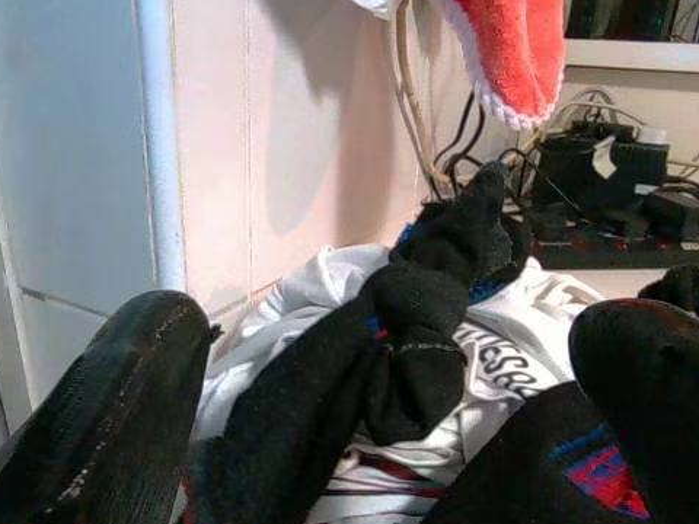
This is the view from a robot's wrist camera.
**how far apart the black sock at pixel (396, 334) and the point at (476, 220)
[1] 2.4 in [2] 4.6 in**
1

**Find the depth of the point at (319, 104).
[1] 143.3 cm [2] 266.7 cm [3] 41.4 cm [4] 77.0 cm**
3

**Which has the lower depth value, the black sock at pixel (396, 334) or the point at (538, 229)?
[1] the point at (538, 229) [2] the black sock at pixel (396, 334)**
2

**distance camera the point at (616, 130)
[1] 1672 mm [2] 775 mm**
2

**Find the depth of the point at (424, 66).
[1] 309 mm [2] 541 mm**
2

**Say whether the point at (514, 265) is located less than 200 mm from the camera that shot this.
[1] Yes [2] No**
2

